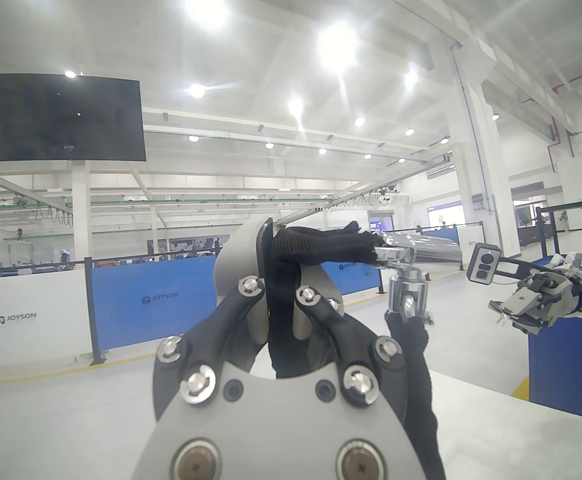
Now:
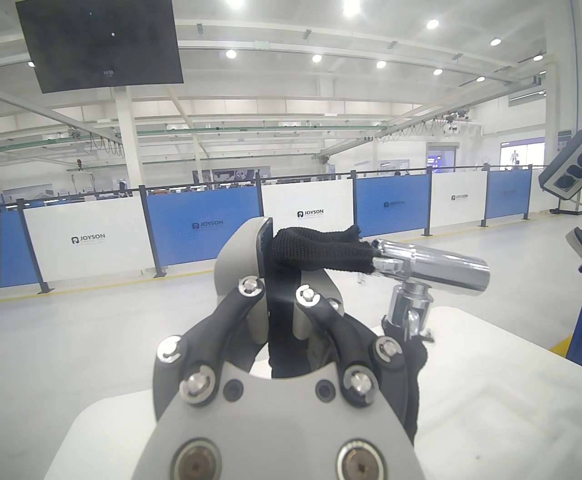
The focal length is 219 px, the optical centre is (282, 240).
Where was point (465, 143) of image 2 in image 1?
[398, 210]
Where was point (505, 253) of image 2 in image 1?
[452, 303]
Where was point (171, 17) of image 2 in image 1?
[138, 104]
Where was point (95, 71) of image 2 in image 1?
[54, 144]
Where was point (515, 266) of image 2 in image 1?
[463, 314]
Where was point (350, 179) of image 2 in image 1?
hidden
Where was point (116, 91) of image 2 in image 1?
[74, 164]
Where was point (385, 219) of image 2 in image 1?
[342, 281]
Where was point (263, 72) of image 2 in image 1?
[223, 154]
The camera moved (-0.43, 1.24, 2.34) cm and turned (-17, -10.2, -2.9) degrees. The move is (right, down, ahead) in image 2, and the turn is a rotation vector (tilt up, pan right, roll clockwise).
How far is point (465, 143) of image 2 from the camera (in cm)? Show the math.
In image 1: (398, 210)
Lens distortion: too large to triangulate
Depth ≈ 591.0 cm
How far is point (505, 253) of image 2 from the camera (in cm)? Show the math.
In image 1: (452, 303)
Lens distortion: too large to triangulate
Depth ≈ 252.3 cm
